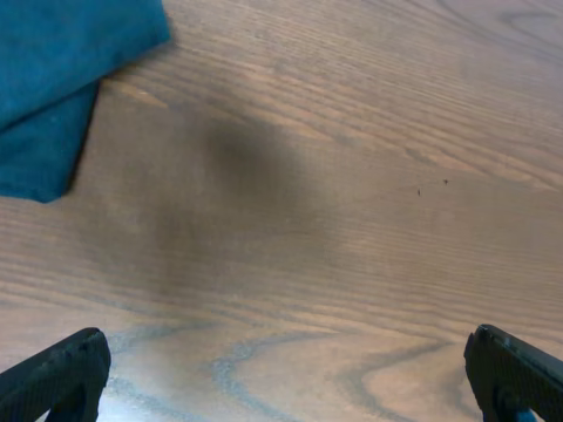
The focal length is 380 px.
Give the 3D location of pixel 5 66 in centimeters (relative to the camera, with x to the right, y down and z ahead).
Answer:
(-17.5, -9.2, 24.2)

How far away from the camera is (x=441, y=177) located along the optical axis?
39.9 centimetres

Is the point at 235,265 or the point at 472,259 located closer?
the point at 235,265

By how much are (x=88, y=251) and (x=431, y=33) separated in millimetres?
444

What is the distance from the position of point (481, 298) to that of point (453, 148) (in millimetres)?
162

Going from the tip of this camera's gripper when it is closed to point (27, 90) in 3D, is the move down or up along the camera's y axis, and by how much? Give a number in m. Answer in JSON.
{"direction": "up", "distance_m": 0.113}

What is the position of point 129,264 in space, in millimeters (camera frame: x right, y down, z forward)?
(-117, 41, 296)

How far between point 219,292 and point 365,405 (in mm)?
152

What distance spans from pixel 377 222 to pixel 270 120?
0.463ft

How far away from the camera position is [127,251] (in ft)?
0.980

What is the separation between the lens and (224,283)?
1.019 feet

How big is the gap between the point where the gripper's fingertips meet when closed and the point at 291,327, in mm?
228

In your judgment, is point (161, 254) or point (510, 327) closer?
point (161, 254)

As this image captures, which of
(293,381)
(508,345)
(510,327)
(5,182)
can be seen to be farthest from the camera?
(510,327)

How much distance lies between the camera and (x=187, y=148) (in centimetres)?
33.5

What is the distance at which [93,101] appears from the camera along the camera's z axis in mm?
325

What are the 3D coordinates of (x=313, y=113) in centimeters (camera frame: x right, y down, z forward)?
(3.2, -9.8, 38.0)

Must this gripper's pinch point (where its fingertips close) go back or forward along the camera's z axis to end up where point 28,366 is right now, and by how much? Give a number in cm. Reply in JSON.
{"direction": "back", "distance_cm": 2.3}

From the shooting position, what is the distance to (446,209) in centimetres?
38.9

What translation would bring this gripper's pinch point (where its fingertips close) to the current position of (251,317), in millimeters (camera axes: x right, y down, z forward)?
(-25, 52, 213)

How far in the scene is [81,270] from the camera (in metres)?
0.286

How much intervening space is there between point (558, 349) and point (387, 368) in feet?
0.644

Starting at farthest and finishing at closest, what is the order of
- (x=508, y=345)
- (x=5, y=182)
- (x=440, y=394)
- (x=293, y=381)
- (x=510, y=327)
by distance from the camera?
(x=510, y=327) → (x=440, y=394) → (x=293, y=381) → (x=5, y=182) → (x=508, y=345)

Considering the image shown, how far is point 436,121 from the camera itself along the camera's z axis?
1.378 feet

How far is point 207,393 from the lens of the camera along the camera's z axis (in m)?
0.284

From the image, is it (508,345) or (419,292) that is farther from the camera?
(419,292)

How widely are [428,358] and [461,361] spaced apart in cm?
3.5
